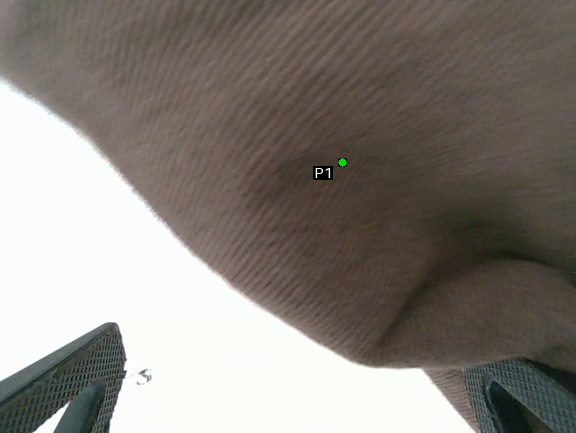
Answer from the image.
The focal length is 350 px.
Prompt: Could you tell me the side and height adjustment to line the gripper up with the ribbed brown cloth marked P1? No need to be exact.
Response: Right: 1 cm and up: 5 cm

